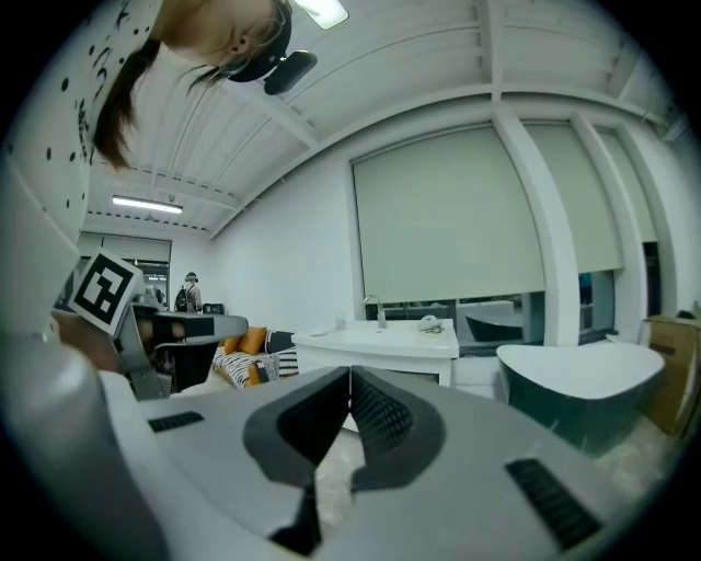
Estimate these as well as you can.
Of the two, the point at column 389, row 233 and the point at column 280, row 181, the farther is the point at column 280, row 181.
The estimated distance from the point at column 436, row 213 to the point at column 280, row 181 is 2.09 metres.
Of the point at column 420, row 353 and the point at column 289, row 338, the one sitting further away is the point at column 289, row 338.
